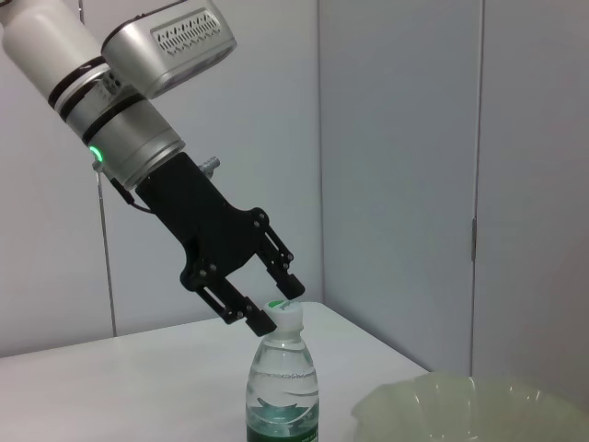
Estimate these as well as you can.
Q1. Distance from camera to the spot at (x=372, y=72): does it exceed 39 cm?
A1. Yes

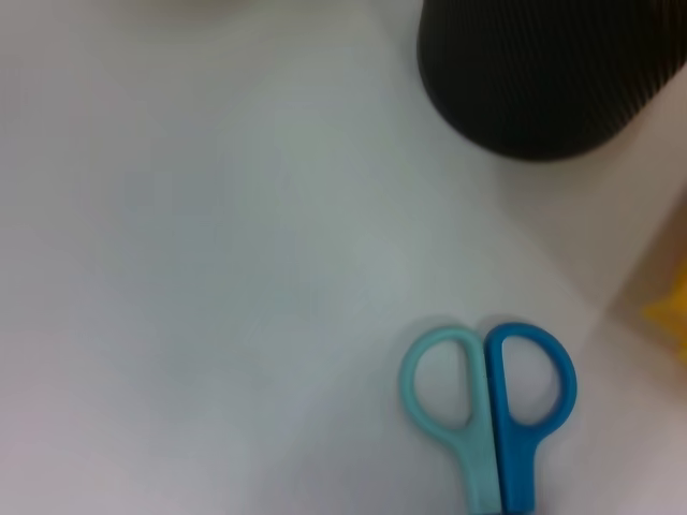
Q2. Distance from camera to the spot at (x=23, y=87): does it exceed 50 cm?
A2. No

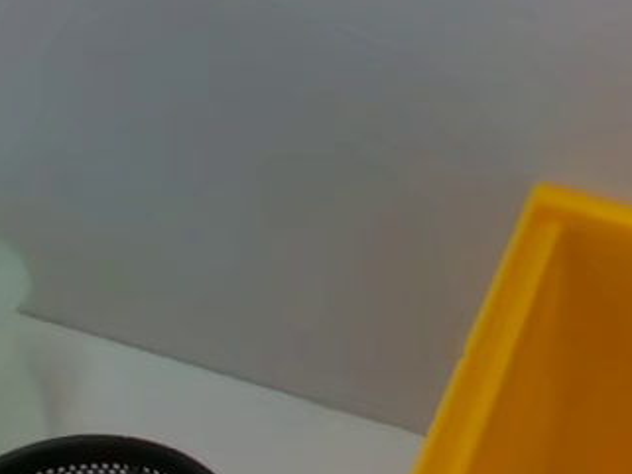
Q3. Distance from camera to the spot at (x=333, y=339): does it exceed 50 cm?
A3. No

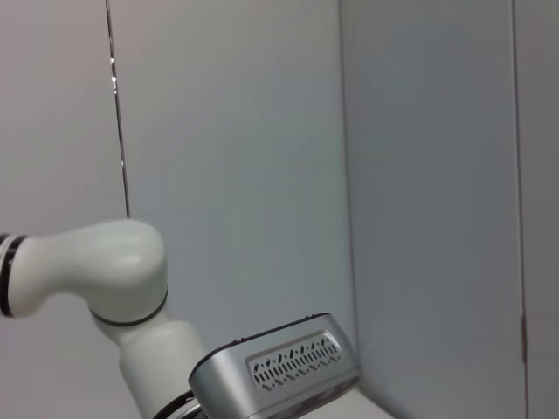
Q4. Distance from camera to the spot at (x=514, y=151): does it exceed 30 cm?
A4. Yes

